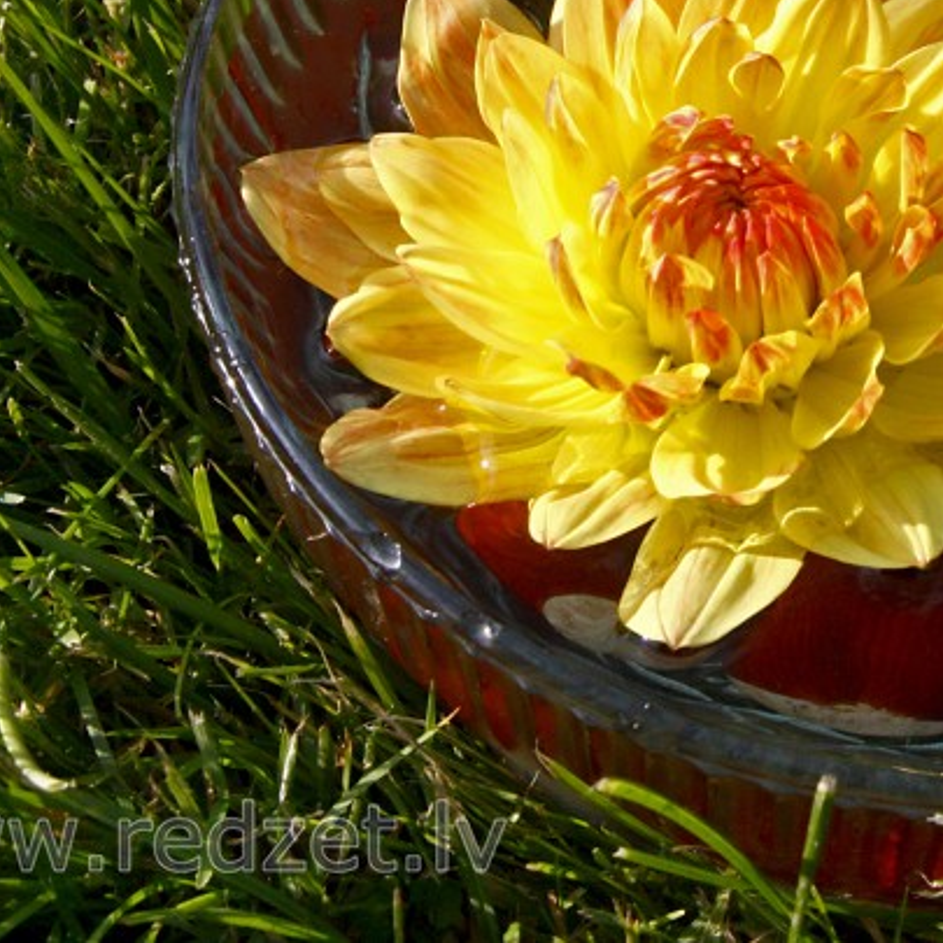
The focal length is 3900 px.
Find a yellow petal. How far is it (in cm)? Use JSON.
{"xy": [436, 455], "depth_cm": 41.5}
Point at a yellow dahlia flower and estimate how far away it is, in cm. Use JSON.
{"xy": [732, 261], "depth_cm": 39.8}
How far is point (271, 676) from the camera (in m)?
0.464
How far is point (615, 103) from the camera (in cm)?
41.4
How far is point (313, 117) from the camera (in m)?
0.461
